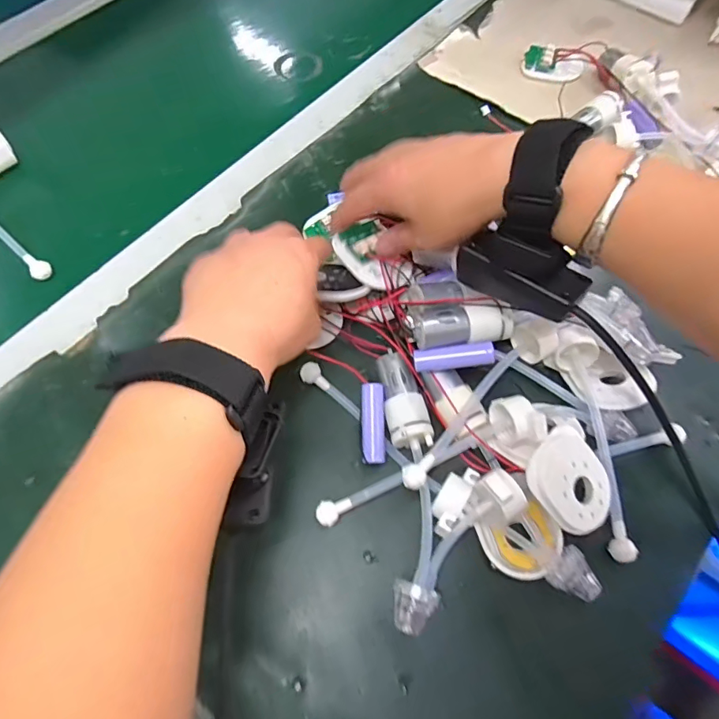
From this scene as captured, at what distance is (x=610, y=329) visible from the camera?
11.29 inches

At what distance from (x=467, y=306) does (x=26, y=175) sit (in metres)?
0.409

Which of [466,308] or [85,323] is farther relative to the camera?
[85,323]

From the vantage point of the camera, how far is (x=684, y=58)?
49.4cm

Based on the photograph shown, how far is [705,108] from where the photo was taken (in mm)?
462

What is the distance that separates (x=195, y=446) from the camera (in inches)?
7.30

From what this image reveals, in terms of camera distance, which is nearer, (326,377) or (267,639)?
(267,639)

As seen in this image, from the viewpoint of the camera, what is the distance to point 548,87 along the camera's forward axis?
465mm

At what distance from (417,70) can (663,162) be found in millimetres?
339

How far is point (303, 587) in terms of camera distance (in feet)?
0.921

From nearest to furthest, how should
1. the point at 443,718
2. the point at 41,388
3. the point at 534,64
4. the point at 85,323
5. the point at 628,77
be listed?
1. the point at 443,718
2. the point at 41,388
3. the point at 85,323
4. the point at 628,77
5. the point at 534,64

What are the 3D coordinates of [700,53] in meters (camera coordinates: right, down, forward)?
(0.347, -0.312, 0.491)

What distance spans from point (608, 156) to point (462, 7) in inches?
16.00

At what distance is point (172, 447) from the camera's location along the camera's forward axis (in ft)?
0.582

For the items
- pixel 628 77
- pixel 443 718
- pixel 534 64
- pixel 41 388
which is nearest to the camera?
pixel 443 718

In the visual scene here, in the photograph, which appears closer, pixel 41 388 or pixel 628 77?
pixel 41 388

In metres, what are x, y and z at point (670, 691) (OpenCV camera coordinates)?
(0.473, 0.505, 0.739)

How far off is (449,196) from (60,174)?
369 millimetres

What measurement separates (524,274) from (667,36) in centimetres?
45.2

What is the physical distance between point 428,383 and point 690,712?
799 mm

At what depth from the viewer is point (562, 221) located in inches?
9.46

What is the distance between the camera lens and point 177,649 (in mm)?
160

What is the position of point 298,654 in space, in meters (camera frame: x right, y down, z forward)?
(-0.033, 0.162, 0.266)
